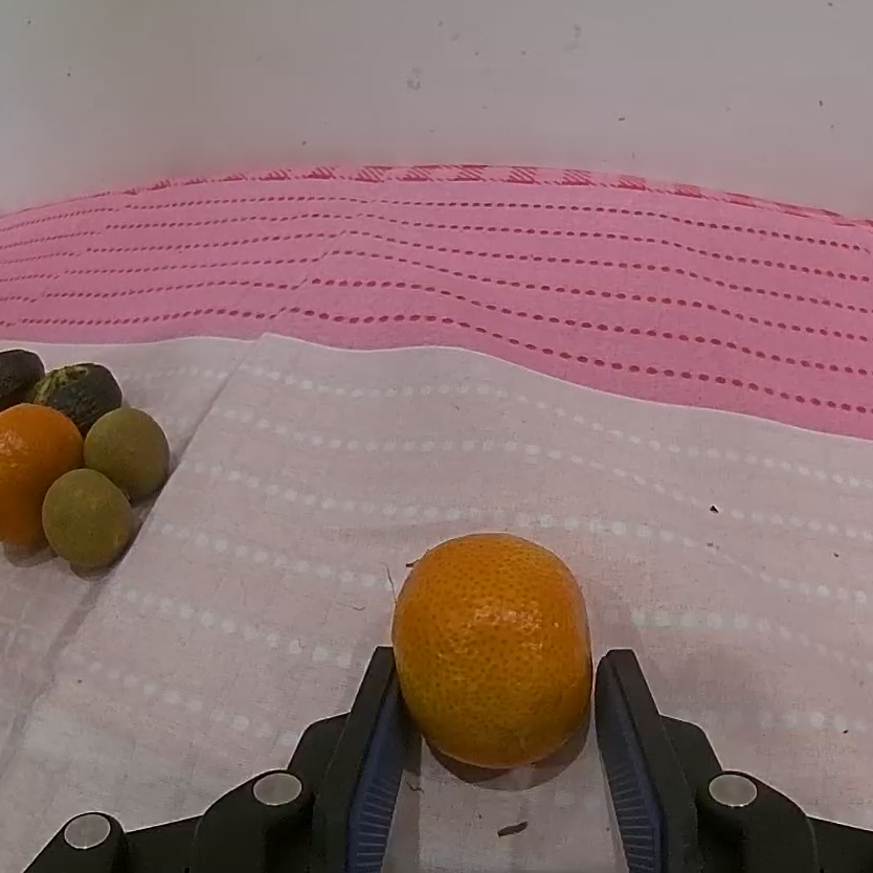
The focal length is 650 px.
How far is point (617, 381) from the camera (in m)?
0.189
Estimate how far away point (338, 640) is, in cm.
13.4
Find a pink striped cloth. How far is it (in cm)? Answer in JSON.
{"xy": [602, 294], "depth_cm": 21.9}
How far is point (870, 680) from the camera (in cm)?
12.5
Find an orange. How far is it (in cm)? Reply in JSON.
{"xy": [491, 646], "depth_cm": 10.3}
